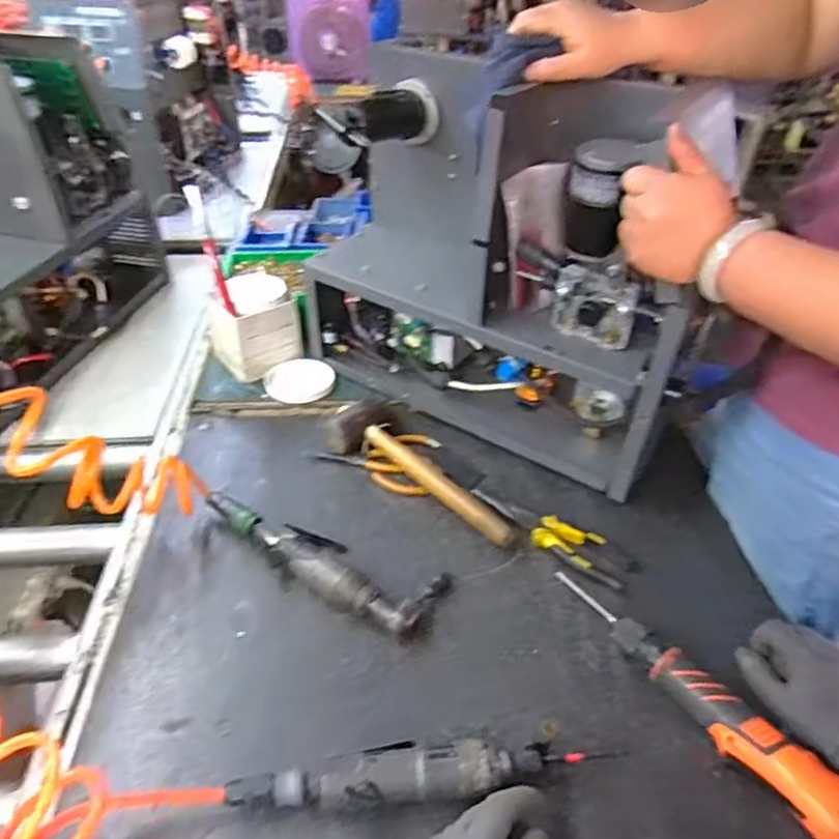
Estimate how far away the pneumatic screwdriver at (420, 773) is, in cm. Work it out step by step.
Opposite edges: (226, 783), (614, 755)
Actual span parallel to the image plane ~ 32.2 cm
Span in pixels = sqrt((614 - 226)**2 + (783 - 755)**2) = 389 px
Focal length ~ 600 px
Distance = focal length * actual span / span in pixels = 600 * 32.2 / 389 = 49.7 cm
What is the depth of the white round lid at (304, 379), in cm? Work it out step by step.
Opposite edges: (263, 387), (336, 375)
Actual span parallel to the image plane ~ 11.3 cm
Span in pixels = sqrt((336 - 263)**2 + (387 - 375)**2) = 74 px
Distance = focal length * actual span / span in pixels = 600 * 11.3 / 74 = 91.6 cm
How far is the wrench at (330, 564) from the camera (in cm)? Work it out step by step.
Opposite edges: (204, 500), (450, 589)
Actual span parallel to the image plane ~ 29.2 cm
Span in pixels = sqrt((450 - 204)**2 + (589 - 500)**2) = 262 px
Distance = focal length * actual span / span in pixels = 600 * 29.2 / 262 = 66.9 cm
